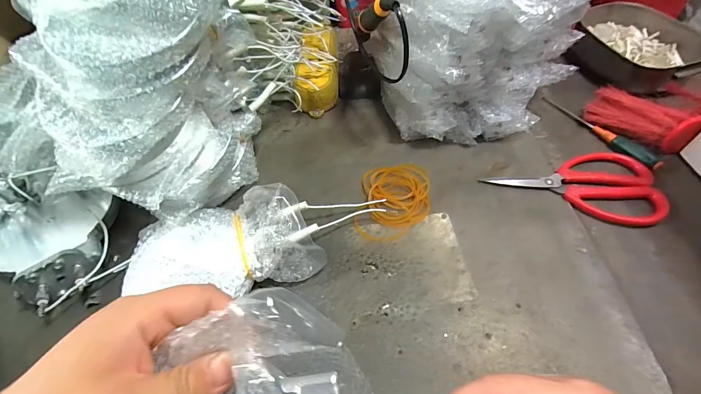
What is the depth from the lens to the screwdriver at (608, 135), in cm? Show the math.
Edge pixels: (543, 99), (659, 158)
True size across the view ≈ 15.4 cm
Size in pixels = √((659 − 543)² + (158 − 99)²) = 130 px
Focal length ≈ 320 px
Distance from the camera = focal length × true size ÷ size in pixels = 320 × 15.4 ÷ 130 = 37.9 cm
